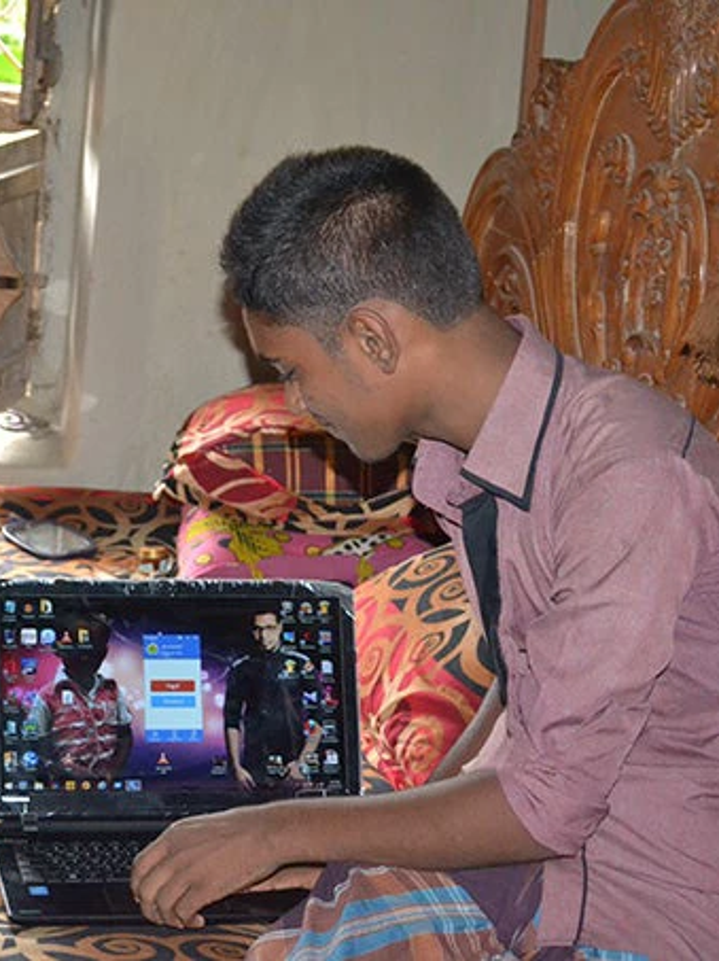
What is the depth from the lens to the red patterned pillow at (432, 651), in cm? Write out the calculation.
Edges: (409, 557), (421, 785)
Physical span parallel to the image plane ≈ 32.8 cm
Apparent span = √((421 - 409)² + (785 - 557)²) = 228 px
Focal length ≈ 1880 px
Depth = focal length × physical span / apparent span = 1880 × 32.8 / 228 = 270.5 cm
